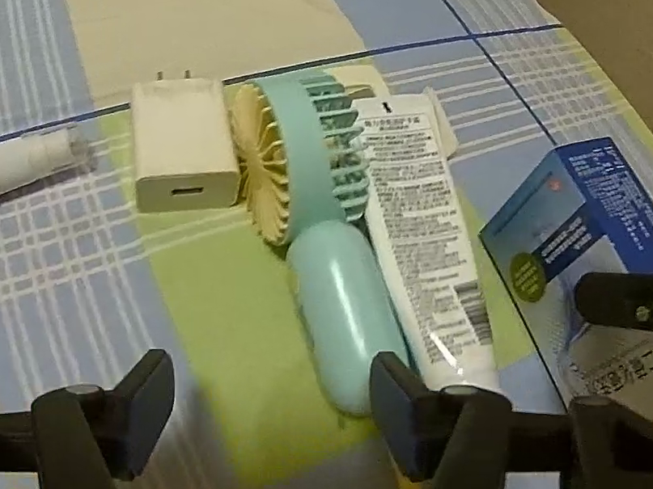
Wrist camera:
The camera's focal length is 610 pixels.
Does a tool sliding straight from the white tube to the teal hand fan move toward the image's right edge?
no
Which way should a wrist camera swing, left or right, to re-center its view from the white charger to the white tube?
right
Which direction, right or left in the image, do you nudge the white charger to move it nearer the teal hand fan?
right
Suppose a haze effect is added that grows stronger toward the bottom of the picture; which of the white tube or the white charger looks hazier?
the white tube
